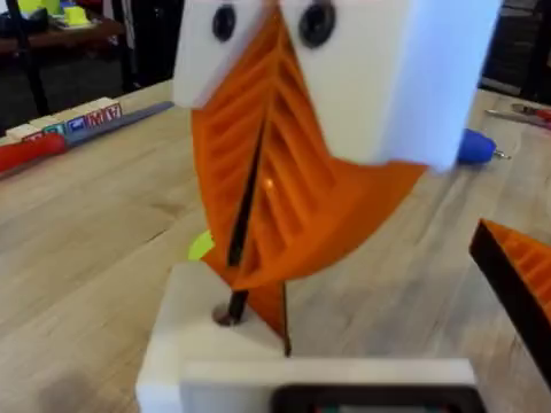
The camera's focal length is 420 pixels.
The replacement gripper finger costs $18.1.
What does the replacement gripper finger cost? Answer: The replacement gripper finger costs $18.1.
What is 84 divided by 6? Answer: It is 14
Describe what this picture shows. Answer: A white gripper with orange ribbed fingers is over a light wooden table, next to a thin dark rod and a white base, with letter blocks and a few tools further back.
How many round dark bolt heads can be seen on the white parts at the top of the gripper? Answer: Two bolt heads
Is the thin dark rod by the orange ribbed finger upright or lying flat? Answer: Upright
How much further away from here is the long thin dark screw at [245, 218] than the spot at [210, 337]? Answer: Depth difference is 2.0 centimetres.
